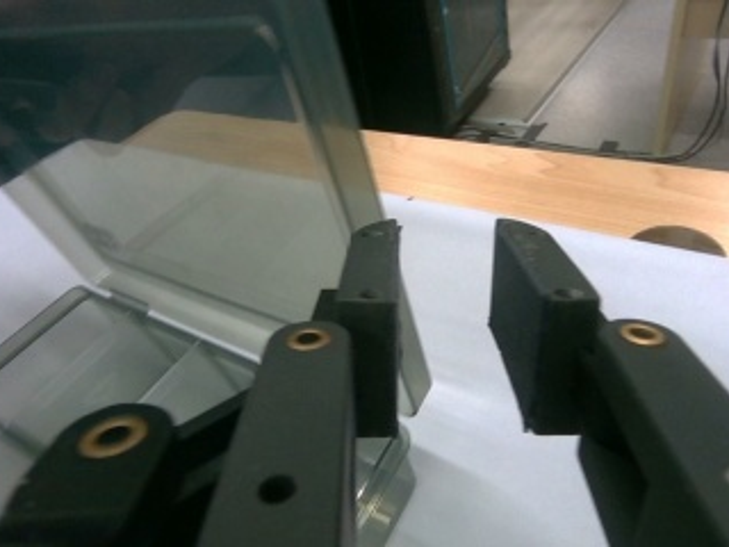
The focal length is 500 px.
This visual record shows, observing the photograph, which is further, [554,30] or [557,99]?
[554,30]

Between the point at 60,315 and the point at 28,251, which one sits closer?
the point at 60,315

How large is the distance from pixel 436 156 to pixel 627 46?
6.657 ft

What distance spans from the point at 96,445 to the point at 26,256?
15.45 inches

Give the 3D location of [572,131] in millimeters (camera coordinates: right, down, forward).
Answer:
(691, -472, 1576)

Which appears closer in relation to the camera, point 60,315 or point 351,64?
point 60,315

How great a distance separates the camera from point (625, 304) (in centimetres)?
21.3

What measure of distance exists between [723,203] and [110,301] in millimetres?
334

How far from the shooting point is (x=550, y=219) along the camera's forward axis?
0.297m

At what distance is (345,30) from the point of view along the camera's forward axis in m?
1.248

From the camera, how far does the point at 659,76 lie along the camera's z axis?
1686 millimetres

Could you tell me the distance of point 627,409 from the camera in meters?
0.060

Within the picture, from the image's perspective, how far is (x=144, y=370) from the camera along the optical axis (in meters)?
0.245

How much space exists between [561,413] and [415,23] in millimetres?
1404

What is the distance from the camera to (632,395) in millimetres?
59

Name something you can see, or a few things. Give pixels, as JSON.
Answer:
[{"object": "lid", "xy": [192, 172]}]

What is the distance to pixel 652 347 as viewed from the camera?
0.068 m

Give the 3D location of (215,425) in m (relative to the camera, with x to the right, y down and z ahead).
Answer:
(-0.022, 0.022, 0.075)
